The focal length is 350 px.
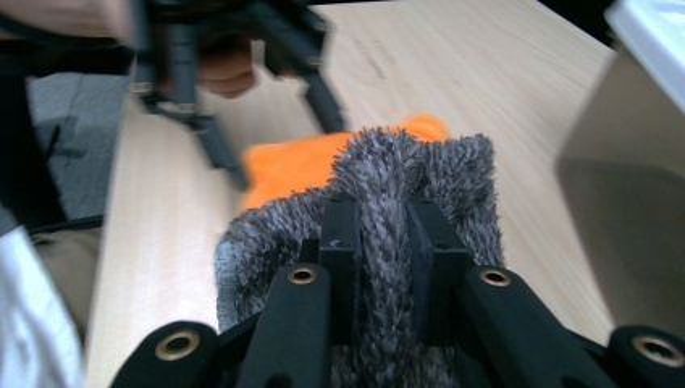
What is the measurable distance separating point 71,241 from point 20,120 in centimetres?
15.9

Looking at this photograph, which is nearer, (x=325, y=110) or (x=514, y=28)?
(x=325, y=110)

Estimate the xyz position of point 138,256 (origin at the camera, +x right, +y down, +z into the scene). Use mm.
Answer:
(-135, 41, 231)

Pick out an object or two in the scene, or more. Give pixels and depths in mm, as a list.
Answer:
- grey fuzzy cloth (388,243): 78 mm

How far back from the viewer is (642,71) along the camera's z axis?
0.212 metres

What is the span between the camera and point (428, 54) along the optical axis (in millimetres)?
433

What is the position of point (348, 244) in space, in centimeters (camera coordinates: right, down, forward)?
(0.1, 1.0, 6.9)

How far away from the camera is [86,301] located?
11.30 inches

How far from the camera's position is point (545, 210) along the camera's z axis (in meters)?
0.279

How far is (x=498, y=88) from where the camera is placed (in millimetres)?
392

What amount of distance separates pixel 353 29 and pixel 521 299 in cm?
46.4

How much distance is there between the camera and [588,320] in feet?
0.726

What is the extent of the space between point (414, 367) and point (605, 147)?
0.246 metres

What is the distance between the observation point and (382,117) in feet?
1.130

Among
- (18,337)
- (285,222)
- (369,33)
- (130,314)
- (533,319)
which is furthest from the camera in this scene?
(369,33)

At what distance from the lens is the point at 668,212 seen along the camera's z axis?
0.187m

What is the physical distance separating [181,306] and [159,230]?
63 mm

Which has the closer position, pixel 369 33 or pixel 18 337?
pixel 18 337
